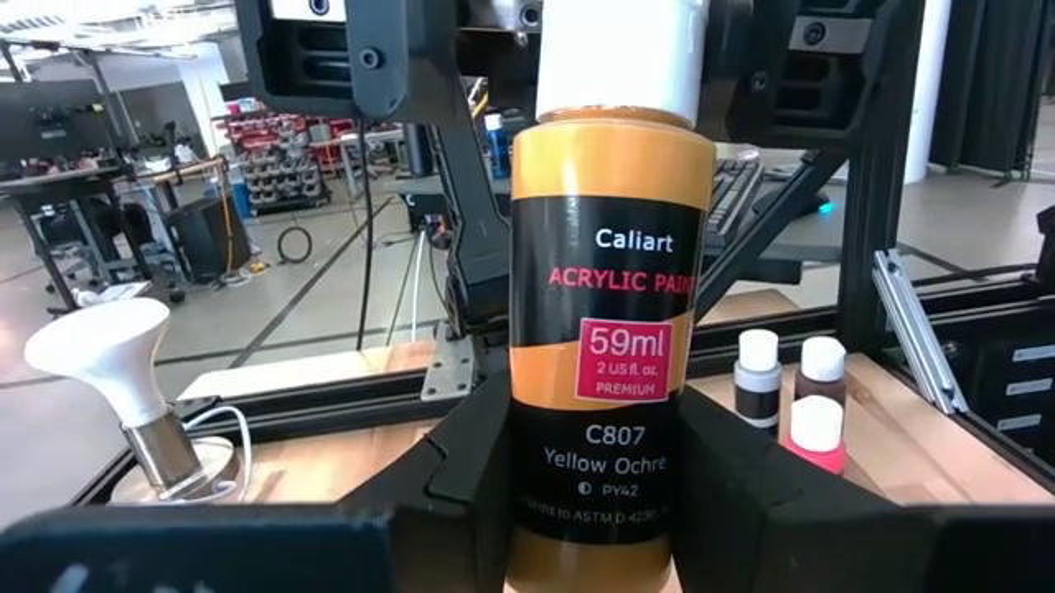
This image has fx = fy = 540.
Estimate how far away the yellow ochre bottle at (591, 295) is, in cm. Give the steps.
Actual size ≈ 2.9 cm
Endpoints: (511, 294), (692, 297)
Apparent size = sqrt((692 - 511)^2 + (297 - 294)^2) = 181 px
Distance = focal length * actual size / apparent size = 540 * 2.9 / 181 = 8.7 cm
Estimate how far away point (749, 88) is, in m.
0.137
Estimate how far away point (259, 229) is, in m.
4.883
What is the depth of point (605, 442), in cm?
8.1
